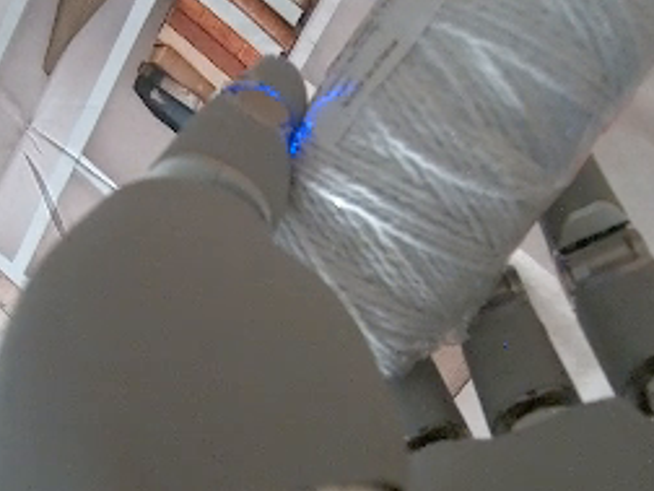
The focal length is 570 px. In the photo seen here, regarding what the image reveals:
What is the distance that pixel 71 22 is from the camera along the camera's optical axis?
60.8cm

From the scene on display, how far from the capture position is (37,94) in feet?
2.070

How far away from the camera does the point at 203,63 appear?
0.576 meters

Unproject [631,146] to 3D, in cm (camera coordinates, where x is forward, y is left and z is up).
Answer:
(49.1, -24.4, 7.1)

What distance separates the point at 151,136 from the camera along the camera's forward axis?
0.599m

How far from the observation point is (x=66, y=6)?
61.0 cm

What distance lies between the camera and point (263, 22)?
553mm

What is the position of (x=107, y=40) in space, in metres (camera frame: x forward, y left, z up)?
(0.598, 0.229, 0.193)

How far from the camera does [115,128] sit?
0.608m

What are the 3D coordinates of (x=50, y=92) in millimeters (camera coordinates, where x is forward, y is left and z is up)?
(620, 302, 152)

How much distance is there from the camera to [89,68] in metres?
0.606

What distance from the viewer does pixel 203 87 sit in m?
0.578
